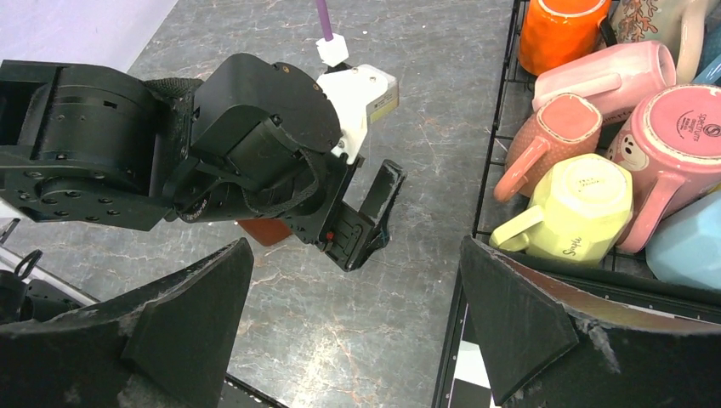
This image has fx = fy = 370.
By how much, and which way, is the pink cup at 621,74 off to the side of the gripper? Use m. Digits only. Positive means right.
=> 0.258
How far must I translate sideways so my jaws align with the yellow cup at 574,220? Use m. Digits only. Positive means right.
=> 0.177
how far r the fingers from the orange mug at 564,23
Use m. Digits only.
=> 0.400
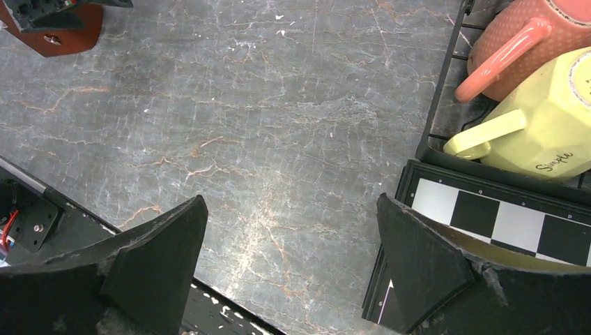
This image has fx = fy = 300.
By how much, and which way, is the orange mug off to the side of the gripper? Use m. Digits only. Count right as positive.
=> 0.178
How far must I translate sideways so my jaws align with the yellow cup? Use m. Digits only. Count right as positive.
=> 0.171
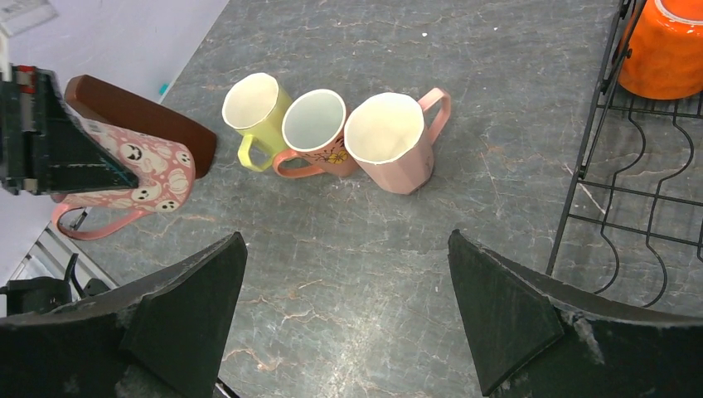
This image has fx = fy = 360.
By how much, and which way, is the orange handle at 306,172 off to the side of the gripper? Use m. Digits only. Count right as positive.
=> -0.056
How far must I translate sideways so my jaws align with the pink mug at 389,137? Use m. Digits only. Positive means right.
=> 0.045
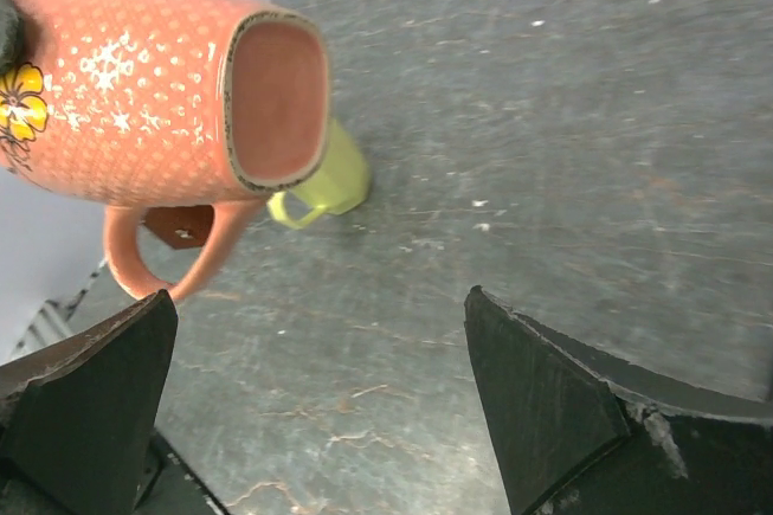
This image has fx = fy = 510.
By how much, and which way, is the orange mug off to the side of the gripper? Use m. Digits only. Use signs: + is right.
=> -0.040
